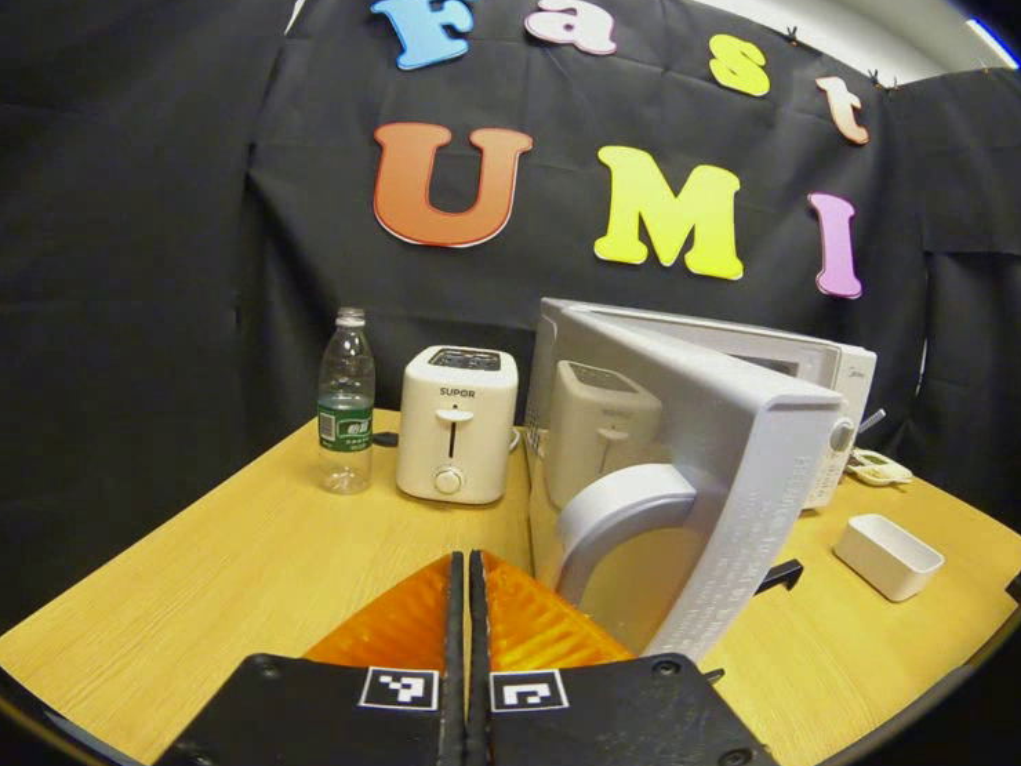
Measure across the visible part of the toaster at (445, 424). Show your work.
Real size: about 11.4 cm
Edge pixels: (401, 421), (512, 430)
Apparent size = sqrt((512 - 401)^2 + (430 - 421)^2) = 111 px
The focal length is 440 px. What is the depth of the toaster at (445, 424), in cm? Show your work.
Depth = focal length * real size / apparent size = 440 * 11.4 / 111 = 45.2 cm
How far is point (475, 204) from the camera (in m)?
0.79
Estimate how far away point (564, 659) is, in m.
0.08
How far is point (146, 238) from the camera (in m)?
0.53
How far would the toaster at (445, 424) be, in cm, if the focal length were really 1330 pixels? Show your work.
Depth = focal length * real size / apparent size = 1330 * 11.4 / 111 = 136.6 cm
